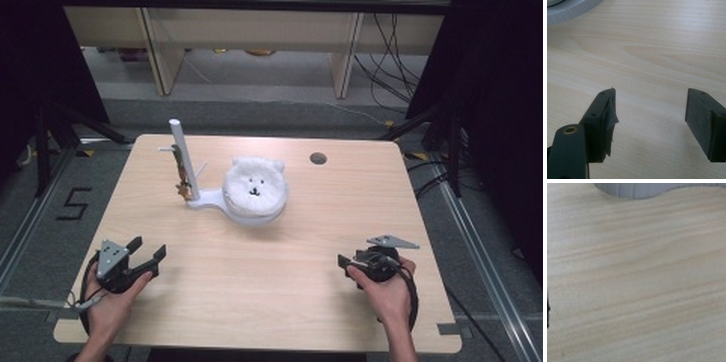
Prompt: Out of the spot at (609,185) and the spot at (584,258), which one is the farther away?
Response: the spot at (609,185)

Prompt: Verify: the spot at (584,215) has smaller depth from the camera than the spot at (566,344). Return a boolean.
Response: false

Prompt: Let me know the depth of the spot at (584,253). Give it in m.
Response: 0.20 meters

